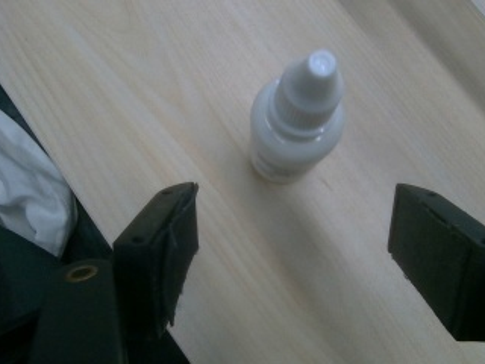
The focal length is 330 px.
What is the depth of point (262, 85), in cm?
15.8
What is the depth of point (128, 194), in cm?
14.8
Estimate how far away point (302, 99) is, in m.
0.081
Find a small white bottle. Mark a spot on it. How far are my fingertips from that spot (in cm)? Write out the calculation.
Where the fingertips would meet: at (289, 201), depth ≈ 11.2 cm
Small white bottle: at (296, 111), depth ≈ 8.6 cm
Ahead = object depth - fingertip depth = 8.6 - 11.2 = -2.6 cm
Right of the fingertips ≈ 0.0 cm
Down from the fingertips ≈ -2.5 cm
Total distance = sqrt(ahead^2 + right^2 + down^2) = sqrt((-2.6)^2 + 0.0^2 + (-2.5)^2) = 3.6 cm
